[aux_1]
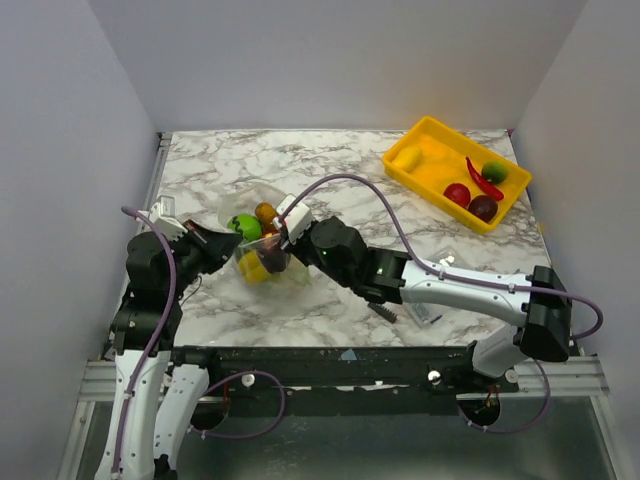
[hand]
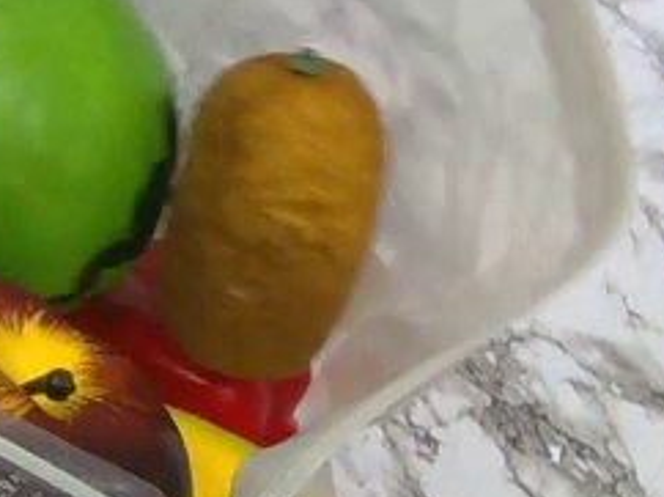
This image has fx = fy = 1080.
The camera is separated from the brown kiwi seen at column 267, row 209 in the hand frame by 20.1 cm.
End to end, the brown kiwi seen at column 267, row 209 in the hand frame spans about 6.5 cm.
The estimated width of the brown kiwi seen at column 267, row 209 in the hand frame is 4.0 cm.
